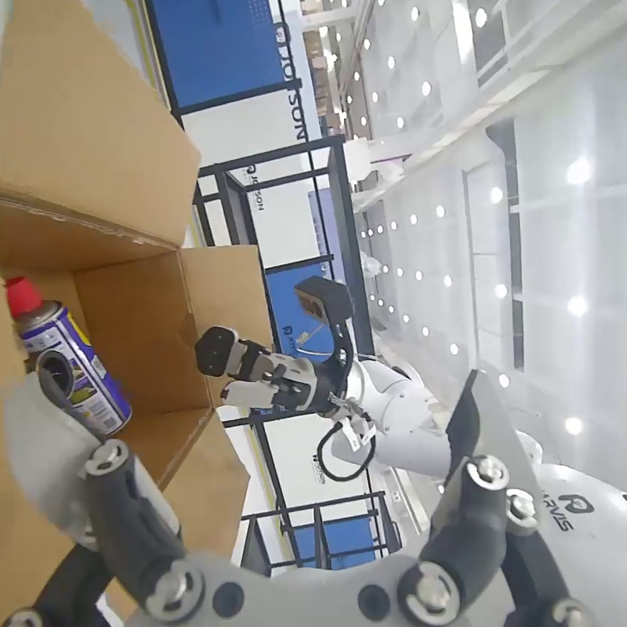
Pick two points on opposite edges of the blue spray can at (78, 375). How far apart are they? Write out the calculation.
Physical size ≈ 17.9 cm
Edges: (11, 279), (117, 430)
Size in the image = sqrt((117 - 11)^2 + (430 - 279)^2) = 184 px
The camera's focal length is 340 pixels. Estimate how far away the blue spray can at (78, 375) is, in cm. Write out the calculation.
Distance from the camera = focal length * physical size / size in the image = 340 * 17.9 / 184 = 33.1 cm
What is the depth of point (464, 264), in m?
5.50
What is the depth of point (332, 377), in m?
0.39
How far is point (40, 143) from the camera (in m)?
0.18
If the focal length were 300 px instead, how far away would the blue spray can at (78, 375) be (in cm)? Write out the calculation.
Distance from the camera = focal length * physical size / size in the image = 300 * 17.9 / 184 = 29.2 cm
